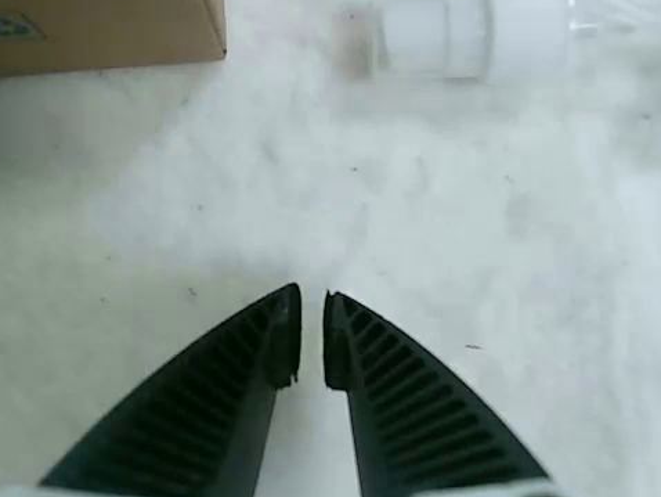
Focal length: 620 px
the spot at x=392, y=434 z distance from camera: 9.6 cm
distance camera to the spot at x=163, y=414: 9.9 cm
the spot at x=488, y=461/the spot at x=212, y=342 closer to camera: The spot at x=488, y=461
spatial distance the spot at x=105, y=56 to the spot at x=488, y=461: 13.9 cm
sensor-to-spot at x=105, y=56 distance: 16.7 cm
